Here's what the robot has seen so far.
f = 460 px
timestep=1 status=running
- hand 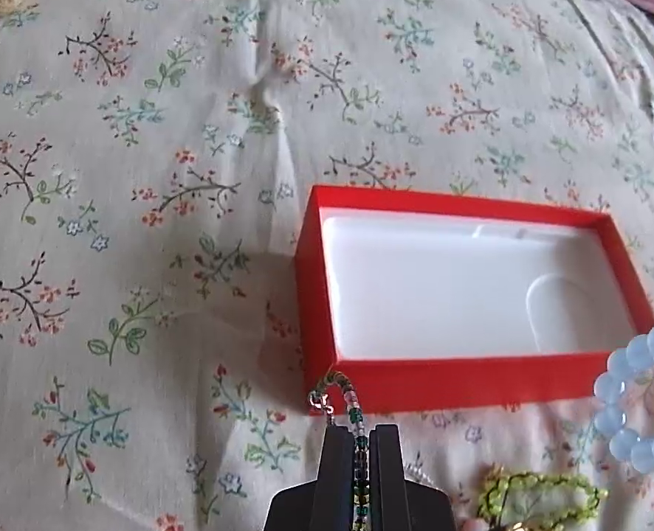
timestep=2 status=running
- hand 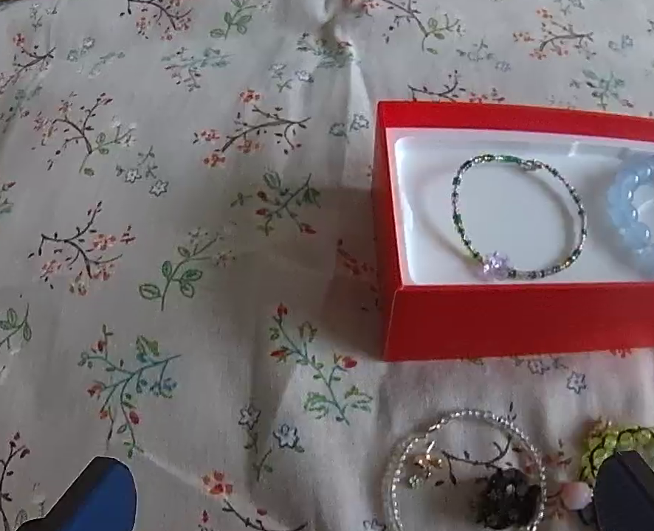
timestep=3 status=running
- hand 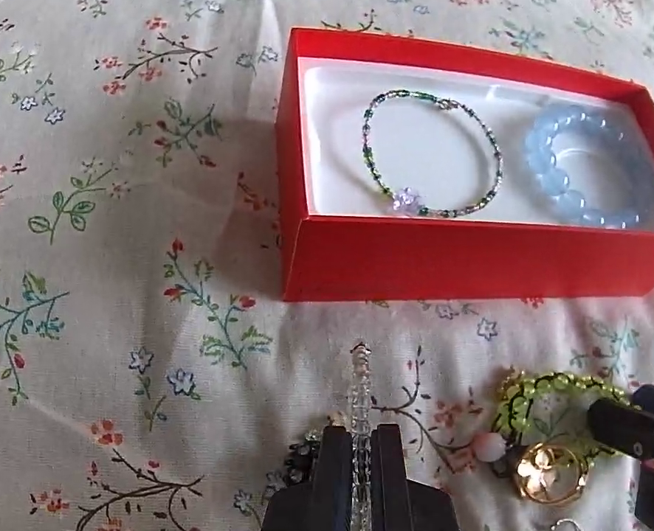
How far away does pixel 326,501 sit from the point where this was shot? 89 millimetres.
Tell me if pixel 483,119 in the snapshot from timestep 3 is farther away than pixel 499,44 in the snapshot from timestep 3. Nope.
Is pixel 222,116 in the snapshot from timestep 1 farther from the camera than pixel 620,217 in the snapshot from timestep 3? Yep.
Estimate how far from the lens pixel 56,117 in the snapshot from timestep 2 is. 300 millimetres.
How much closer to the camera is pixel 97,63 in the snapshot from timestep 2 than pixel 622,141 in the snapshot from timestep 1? 82 millimetres.
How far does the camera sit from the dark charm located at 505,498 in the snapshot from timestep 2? 177 millimetres.
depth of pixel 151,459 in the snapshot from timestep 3 169 millimetres.
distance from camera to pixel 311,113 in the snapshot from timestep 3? 202 millimetres.
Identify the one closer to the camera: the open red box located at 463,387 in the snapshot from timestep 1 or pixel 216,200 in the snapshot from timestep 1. The open red box located at 463,387 in the snapshot from timestep 1.
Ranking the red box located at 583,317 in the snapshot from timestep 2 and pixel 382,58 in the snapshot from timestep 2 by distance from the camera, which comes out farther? Pixel 382,58 in the snapshot from timestep 2.
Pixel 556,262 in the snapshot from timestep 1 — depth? 283 millimetres.
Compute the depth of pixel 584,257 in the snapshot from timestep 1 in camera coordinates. 286 millimetres.
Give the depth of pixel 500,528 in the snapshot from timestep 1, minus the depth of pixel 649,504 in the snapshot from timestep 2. 154 millimetres.
